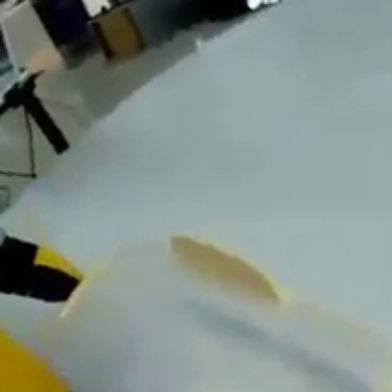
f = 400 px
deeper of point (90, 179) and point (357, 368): point (90, 179)
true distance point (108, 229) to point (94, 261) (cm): 4.2
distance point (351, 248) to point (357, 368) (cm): 9.7
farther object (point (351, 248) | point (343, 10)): point (343, 10)
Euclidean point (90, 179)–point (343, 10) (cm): 56.1
